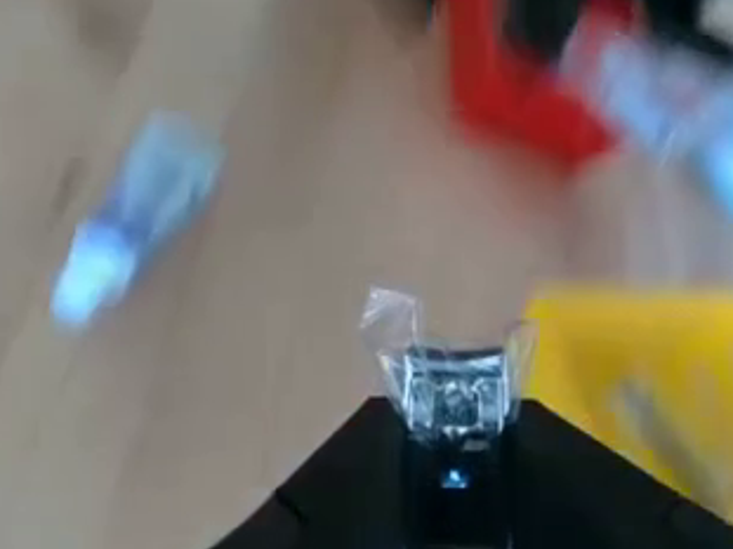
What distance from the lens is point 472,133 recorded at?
428 millimetres

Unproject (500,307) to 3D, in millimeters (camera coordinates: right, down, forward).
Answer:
(66, 16, 371)

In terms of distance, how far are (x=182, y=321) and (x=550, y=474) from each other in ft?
0.744

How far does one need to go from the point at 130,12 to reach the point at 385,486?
0.332m

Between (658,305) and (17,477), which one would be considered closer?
(17,477)

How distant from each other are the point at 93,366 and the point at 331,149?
160mm

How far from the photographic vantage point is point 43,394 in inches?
9.99

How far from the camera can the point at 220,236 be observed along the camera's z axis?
0.318m

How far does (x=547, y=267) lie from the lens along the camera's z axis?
1.317 feet

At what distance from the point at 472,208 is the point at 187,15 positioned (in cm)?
16.9

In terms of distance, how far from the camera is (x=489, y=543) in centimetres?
9.3

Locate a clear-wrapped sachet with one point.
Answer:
(448, 385)

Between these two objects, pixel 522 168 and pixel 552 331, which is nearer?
pixel 552 331

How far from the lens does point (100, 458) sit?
0.826 ft

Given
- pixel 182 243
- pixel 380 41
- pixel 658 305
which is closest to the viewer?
pixel 182 243

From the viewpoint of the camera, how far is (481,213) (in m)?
0.399

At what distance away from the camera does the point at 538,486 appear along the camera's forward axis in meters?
0.085

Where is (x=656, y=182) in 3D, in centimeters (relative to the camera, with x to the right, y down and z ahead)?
(18.8, -5.9, 49.1)
